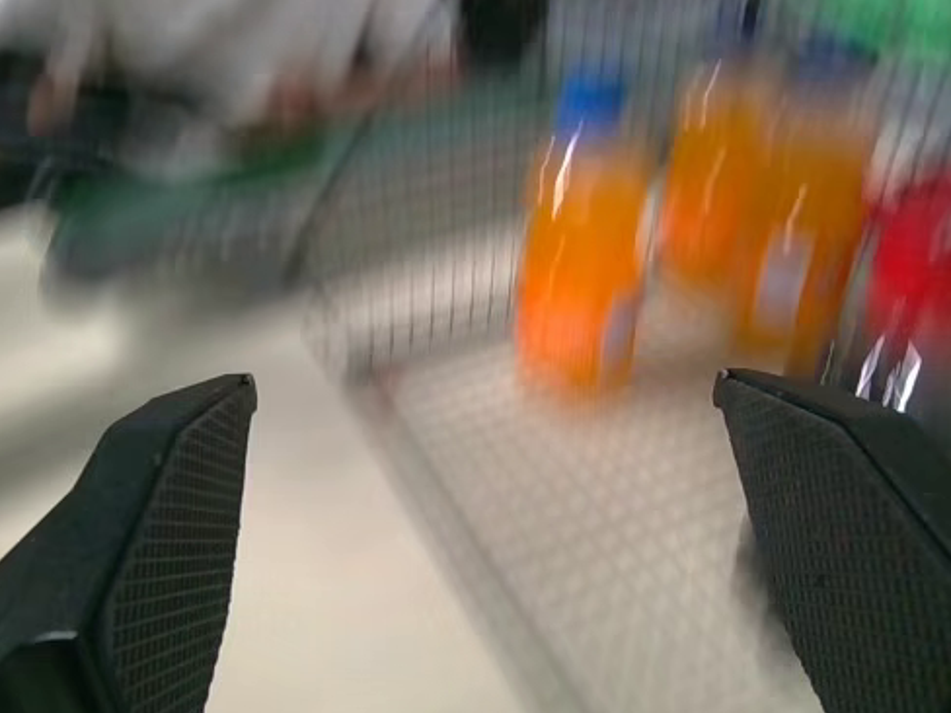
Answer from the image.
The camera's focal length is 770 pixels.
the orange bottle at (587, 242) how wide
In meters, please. 0.059 meters
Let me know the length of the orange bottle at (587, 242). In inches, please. 5.9 inches
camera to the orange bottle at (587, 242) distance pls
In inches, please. 14.2 inches
